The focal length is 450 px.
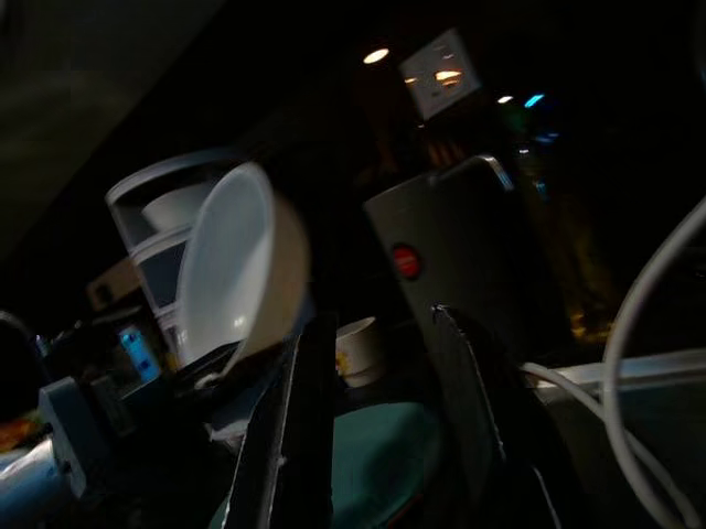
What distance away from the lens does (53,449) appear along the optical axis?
0.808ft

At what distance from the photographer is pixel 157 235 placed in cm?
63.6

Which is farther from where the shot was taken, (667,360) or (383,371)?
(383,371)

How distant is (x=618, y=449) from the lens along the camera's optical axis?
0.299m

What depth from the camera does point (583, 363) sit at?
1.559 ft

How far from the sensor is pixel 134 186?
0.630 metres

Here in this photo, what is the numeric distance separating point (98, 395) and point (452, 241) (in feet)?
1.188

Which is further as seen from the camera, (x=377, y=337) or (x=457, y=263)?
(x=377, y=337)

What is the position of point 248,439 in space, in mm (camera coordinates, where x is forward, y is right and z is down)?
(68, -16, 29)

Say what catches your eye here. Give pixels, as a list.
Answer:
- raised bowl (237,265)

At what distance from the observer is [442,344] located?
9.7cm

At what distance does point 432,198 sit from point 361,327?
29.2cm

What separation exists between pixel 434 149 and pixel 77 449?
527mm

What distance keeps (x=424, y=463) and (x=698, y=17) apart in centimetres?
45.0

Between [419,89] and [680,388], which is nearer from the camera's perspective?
[680,388]

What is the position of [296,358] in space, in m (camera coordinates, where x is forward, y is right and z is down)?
(0.081, -0.010, 0.020)

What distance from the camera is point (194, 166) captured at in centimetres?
64.0

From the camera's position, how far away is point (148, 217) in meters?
0.660
